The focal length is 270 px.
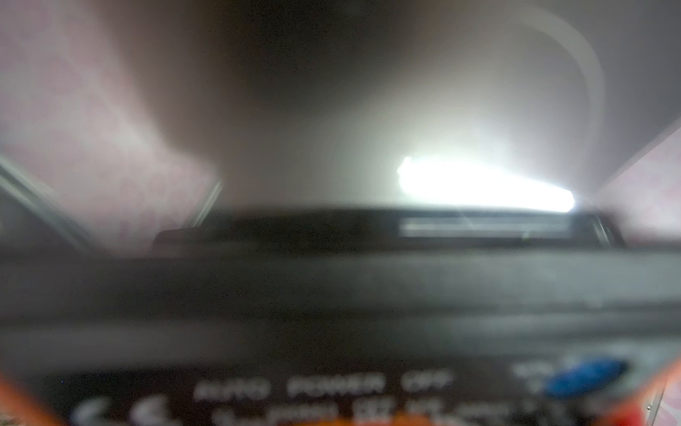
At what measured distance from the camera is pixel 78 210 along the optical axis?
0.131 m

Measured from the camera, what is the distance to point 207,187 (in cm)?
13.8

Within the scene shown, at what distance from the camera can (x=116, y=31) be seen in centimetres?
10.5

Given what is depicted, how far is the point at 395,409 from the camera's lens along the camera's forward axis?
8.3 centimetres

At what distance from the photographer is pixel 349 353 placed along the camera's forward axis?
0.263ft
